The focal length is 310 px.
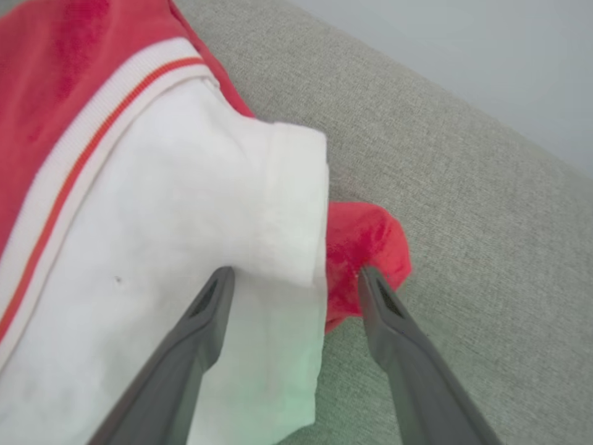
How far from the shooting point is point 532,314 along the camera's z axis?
163mm

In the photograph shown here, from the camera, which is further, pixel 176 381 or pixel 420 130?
pixel 420 130

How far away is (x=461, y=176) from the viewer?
0.596ft

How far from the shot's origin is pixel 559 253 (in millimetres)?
180

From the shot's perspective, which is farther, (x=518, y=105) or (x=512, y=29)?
(x=518, y=105)

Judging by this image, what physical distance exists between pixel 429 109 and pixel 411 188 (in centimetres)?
6.1

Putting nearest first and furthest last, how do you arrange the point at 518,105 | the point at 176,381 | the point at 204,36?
the point at 176,381
the point at 204,36
the point at 518,105

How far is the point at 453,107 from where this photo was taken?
0.201 meters

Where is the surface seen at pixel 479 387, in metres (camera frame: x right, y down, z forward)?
(0.086, 0.078, 0.145)

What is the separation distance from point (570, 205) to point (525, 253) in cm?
5.7

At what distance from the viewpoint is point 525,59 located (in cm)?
25.7

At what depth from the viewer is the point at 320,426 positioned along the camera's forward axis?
12.8 centimetres

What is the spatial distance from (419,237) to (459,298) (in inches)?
1.43

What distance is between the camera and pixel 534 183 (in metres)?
0.194

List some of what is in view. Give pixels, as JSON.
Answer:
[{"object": "big white sleeve", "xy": [172, 246]}, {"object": "little red bump", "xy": [362, 246]}]

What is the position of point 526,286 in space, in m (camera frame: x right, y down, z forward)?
(0.125, 0.035, 0.168)

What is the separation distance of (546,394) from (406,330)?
0.138 m

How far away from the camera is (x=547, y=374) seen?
0.509 ft
